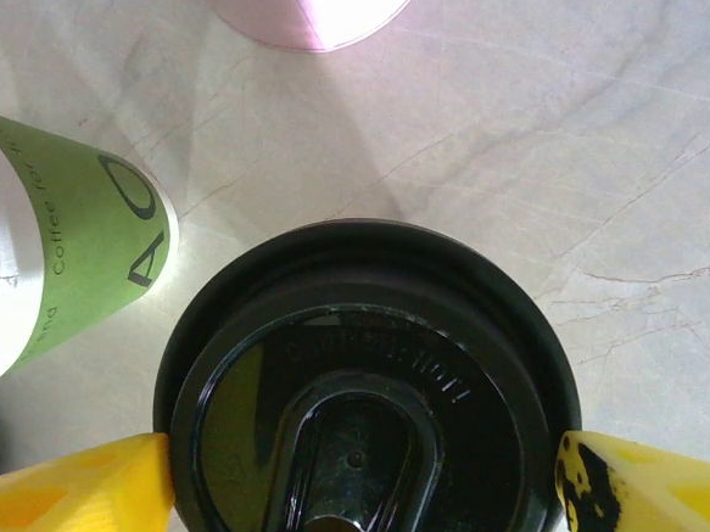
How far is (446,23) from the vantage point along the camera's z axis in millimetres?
189

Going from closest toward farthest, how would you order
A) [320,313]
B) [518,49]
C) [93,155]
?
[320,313] → [93,155] → [518,49]

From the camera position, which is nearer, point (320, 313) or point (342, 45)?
point (320, 313)

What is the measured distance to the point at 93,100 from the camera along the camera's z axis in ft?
0.68

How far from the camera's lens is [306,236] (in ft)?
0.33

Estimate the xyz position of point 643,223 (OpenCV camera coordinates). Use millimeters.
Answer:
(117, -17, 192)

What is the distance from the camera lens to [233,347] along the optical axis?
0.296 ft

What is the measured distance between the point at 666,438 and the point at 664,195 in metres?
0.10

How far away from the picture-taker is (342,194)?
201mm

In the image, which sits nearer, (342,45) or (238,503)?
(238,503)

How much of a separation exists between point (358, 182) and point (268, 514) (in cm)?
13.9

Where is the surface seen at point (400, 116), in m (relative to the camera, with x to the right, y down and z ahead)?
(0.018, -0.061, 0.195)

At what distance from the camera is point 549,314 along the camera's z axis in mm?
200

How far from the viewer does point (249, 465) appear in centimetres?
9.6

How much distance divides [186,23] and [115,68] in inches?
1.44

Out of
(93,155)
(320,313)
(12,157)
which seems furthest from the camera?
(93,155)

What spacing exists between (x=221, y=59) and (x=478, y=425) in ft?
0.58

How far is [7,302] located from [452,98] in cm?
16.3

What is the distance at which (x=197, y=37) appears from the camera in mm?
198

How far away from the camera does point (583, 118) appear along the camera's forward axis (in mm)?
189

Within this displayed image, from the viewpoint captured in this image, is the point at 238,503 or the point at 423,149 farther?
the point at 423,149

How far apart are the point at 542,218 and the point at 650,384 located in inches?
3.36

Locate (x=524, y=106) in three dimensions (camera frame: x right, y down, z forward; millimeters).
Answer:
(67, -63, 190)
